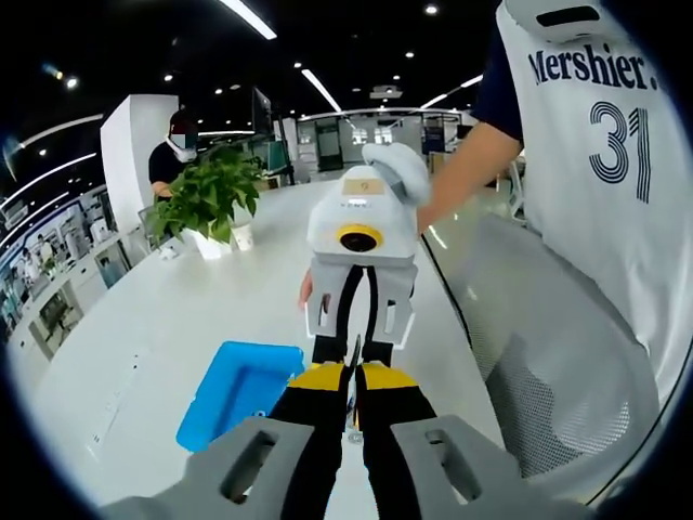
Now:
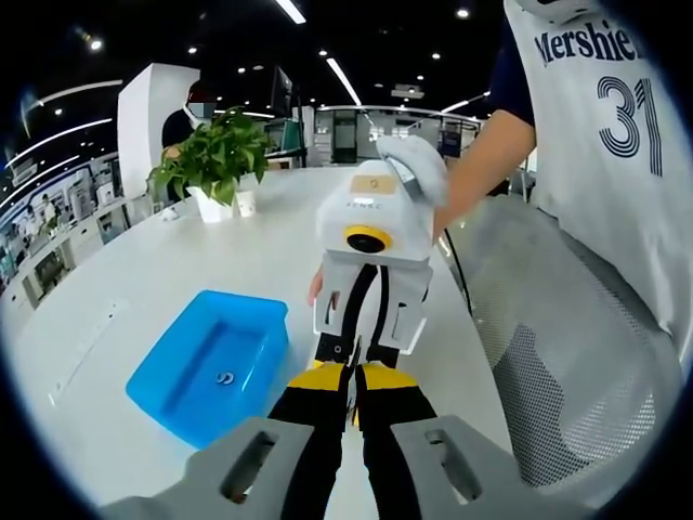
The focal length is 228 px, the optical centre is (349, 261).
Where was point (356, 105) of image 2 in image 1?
[336, 112]
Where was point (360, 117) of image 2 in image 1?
[341, 123]
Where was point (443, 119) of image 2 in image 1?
[423, 115]
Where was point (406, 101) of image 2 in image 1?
[385, 101]
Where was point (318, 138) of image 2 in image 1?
[302, 148]
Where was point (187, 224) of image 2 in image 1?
[188, 262]
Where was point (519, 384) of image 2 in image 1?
[511, 391]
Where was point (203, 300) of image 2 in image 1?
[226, 350]
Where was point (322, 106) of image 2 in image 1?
[302, 116]
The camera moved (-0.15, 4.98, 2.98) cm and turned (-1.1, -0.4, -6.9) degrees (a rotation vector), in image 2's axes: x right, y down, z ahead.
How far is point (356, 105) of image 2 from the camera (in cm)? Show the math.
Match in image 1: (336, 112)
Lens distortion: too large to triangulate
Depth by eye ~ 464.6 cm
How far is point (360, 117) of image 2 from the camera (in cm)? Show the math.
Match in image 1: (341, 123)
Lens distortion: too large to triangulate
Depth by eye ~ 477.0 cm
